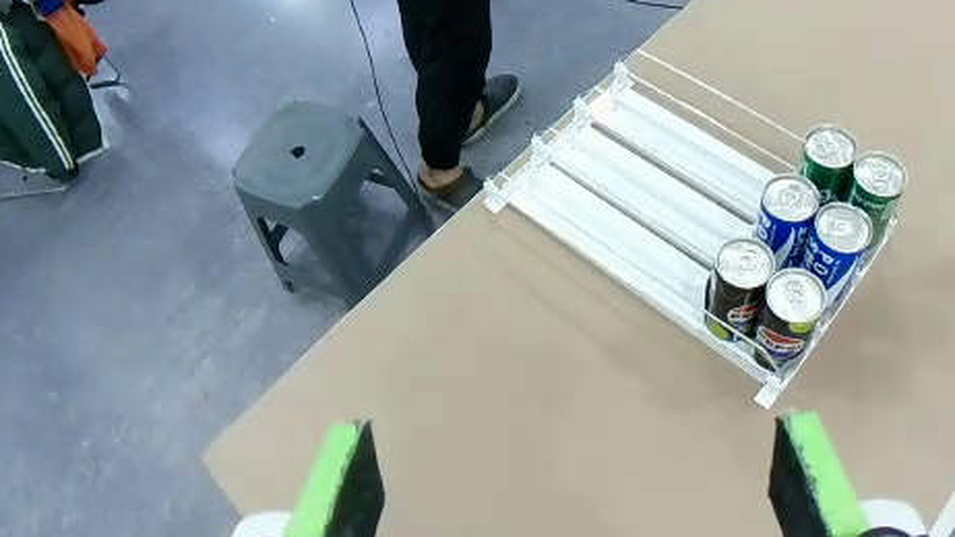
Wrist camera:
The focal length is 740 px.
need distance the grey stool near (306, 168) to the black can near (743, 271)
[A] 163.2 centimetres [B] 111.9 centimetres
[B] 111.9 centimetres
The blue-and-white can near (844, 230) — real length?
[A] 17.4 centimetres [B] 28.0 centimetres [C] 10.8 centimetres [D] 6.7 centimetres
[D] 6.7 centimetres
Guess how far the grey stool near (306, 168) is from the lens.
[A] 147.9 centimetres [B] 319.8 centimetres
[A] 147.9 centimetres
